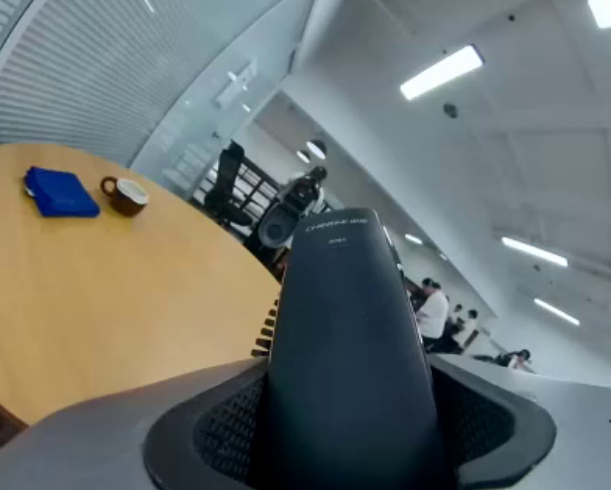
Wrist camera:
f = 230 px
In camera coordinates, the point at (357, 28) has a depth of 2.6 m.
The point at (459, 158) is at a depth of 3.5 m.
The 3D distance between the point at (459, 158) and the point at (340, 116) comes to 2.3 m.
